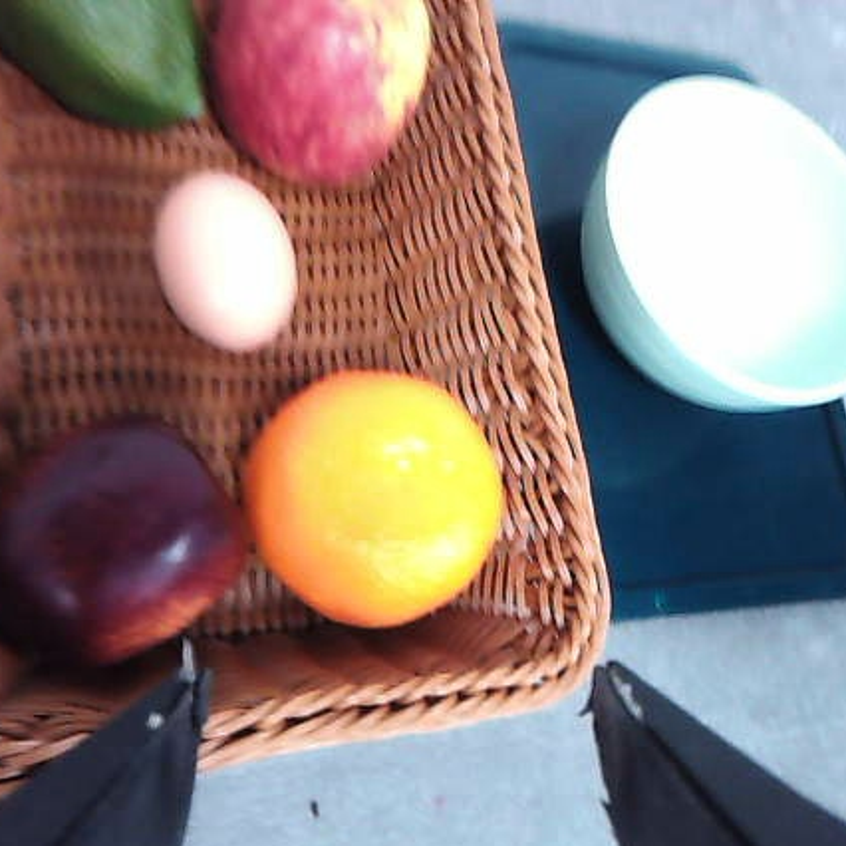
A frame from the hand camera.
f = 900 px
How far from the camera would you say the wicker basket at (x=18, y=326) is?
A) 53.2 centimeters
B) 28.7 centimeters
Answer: B) 28.7 centimeters
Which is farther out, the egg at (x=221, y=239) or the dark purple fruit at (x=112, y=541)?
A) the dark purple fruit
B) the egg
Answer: B) the egg
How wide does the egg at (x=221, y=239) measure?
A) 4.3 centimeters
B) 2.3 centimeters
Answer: A) 4.3 centimeters
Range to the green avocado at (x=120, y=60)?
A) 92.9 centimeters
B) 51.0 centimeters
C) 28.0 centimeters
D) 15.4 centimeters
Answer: C) 28.0 centimeters
